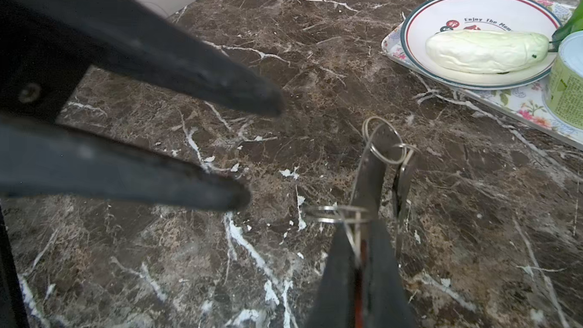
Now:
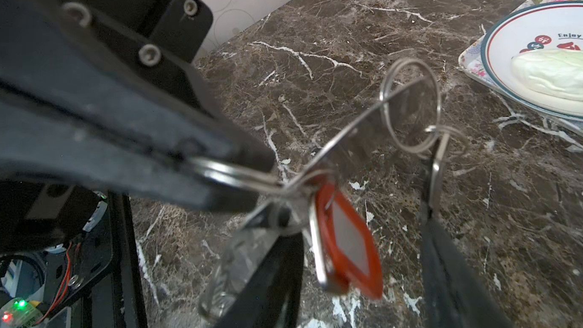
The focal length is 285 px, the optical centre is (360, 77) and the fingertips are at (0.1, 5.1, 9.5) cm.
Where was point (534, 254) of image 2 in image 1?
[447, 207]
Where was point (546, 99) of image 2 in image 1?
[455, 74]
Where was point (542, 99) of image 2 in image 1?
[452, 74]
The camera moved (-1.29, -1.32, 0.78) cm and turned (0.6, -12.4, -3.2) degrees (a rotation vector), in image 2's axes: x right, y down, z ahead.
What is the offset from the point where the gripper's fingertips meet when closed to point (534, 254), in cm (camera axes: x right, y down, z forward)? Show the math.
Match in image 1: (447, 207)
Lens distortion: small, but non-square pixels can throw off triangulation
Estimated depth ≈ 22.4 cm
Right of the camera ≈ 13.8 cm
Down from the camera ≈ 13.0 cm
From the fingertips = (right, down, depth) − fingertips = (13.8, 13.0, 22.4) − (0.1, 5.1, 9.5) = (13.7, 7.9, 12.9) cm
If I closed now, would that point be between the fingertips? no
